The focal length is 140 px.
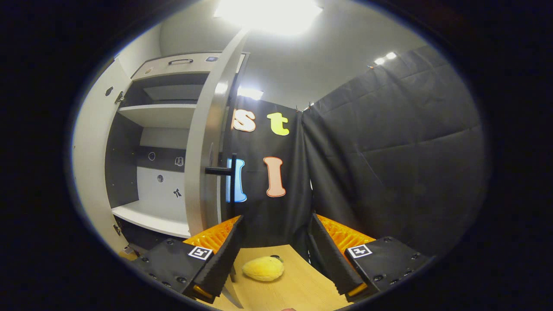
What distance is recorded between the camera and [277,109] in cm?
112.0

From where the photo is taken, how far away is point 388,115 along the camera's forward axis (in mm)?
480

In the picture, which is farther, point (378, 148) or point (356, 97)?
point (356, 97)

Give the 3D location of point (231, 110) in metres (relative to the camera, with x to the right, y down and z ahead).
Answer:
(-0.126, -0.152, 0.344)

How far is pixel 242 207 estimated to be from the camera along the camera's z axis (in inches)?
29.16

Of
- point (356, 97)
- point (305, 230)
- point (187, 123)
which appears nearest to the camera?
point (187, 123)

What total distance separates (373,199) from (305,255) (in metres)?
0.720

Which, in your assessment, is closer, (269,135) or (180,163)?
(180,163)

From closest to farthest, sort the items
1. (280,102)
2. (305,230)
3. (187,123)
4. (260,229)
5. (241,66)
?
(241,66) → (187,123) → (260,229) → (305,230) → (280,102)

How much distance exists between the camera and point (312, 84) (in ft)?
4.213

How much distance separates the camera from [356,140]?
67.2 centimetres

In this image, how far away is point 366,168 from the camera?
600 mm

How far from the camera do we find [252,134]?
2.943 feet

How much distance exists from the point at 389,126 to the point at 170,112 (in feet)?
3.069

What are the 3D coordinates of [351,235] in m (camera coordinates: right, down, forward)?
(0.065, 0.076, 0.090)

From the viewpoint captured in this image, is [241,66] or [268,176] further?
[268,176]

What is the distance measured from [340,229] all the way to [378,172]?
603 mm

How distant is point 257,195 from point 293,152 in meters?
0.464

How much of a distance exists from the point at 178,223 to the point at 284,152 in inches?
32.36

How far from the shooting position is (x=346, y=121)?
745 millimetres

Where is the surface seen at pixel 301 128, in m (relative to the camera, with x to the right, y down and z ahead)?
(0.214, -0.296, 1.154)

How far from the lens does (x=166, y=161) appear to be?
0.510 m

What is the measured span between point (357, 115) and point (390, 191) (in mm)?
507
